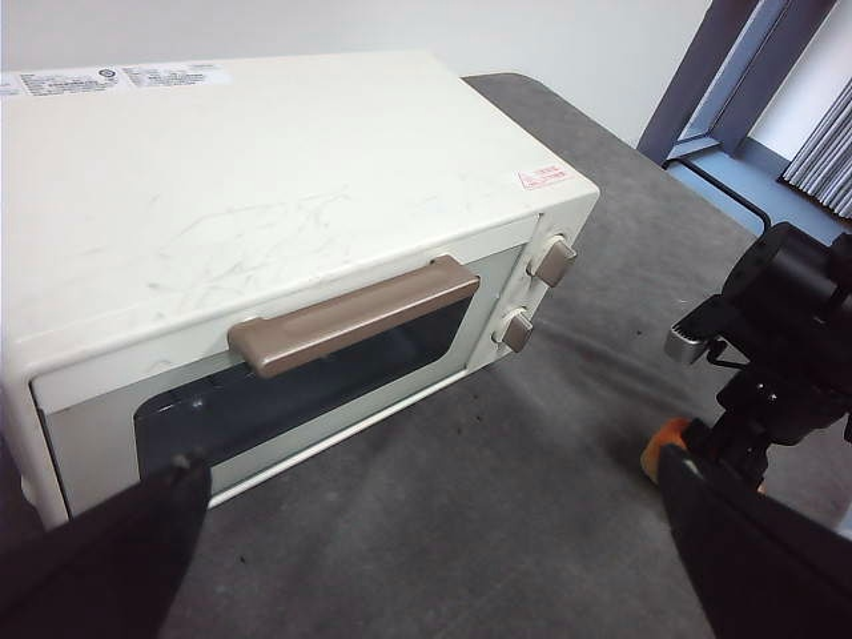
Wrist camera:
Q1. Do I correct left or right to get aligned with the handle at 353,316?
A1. left

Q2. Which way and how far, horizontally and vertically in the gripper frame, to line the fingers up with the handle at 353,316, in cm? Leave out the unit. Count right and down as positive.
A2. [-4.1, 2.9]

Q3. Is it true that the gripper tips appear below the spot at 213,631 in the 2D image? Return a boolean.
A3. false

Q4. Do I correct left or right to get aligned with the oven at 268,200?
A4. left

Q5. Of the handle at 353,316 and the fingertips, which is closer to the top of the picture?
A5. the handle at 353,316

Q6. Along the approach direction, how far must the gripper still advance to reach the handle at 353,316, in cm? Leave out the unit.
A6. 16.7

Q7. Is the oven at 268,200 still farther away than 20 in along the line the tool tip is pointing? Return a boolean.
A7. false

